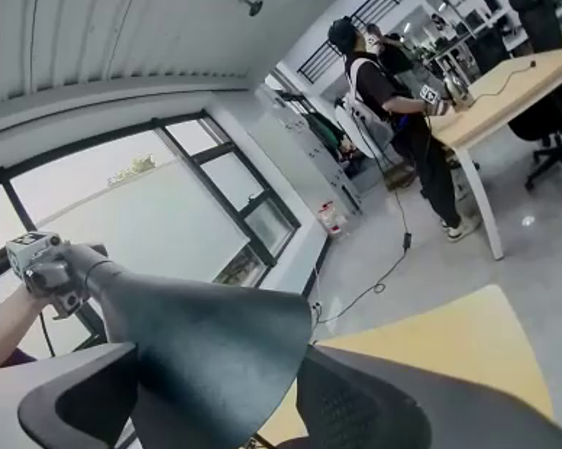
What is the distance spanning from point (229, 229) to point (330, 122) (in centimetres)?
319.6

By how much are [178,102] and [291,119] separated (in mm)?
1519

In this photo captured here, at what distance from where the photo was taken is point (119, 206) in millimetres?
1517

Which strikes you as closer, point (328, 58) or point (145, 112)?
point (145, 112)

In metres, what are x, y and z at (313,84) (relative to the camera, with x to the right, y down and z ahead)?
(1.445, -5.198, 7.802)

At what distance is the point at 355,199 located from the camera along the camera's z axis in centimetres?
322.1

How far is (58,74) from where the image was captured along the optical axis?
95.4 centimetres

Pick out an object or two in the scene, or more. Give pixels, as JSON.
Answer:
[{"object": "wide shade", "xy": [213, 339]}]

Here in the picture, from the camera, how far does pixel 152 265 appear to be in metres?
1.534

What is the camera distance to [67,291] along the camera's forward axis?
229 mm

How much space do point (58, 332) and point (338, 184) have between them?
10.788ft

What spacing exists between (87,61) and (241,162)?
7.123 ft

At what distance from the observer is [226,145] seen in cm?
284.2

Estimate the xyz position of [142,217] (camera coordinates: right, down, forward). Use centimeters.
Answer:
(-118.3, -7.2, 163.9)

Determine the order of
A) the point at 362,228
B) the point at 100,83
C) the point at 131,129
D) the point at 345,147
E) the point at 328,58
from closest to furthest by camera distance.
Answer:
the point at 100,83, the point at 131,129, the point at 362,228, the point at 345,147, the point at 328,58

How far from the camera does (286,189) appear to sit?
3.037 m

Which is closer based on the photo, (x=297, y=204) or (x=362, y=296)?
(x=362, y=296)

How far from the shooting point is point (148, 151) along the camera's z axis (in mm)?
2002
